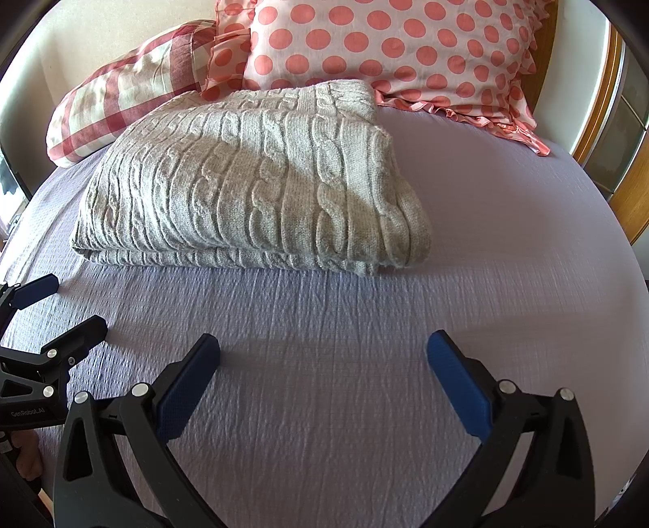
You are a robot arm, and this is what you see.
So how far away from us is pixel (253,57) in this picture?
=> The camera sees pixel (253,57) at a depth of 8.8 in.
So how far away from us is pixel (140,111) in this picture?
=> Seen from the camera, pixel (140,111) lies at a depth of 9.3 in.
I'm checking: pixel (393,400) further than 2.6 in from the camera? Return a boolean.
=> true
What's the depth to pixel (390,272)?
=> Measured from the camera, pixel (390,272) is 5.5 in away.
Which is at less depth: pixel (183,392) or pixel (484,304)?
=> Of pixel (183,392) and pixel (484,304), the camera is closer to pixel (183,392).
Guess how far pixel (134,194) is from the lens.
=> The z-distance from the camera to pixel (134,194) is 4.2 in.
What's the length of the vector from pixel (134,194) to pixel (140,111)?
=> The real-world distance between pixel (134,194) and pixel (140,111) is approximately 10.7 in.
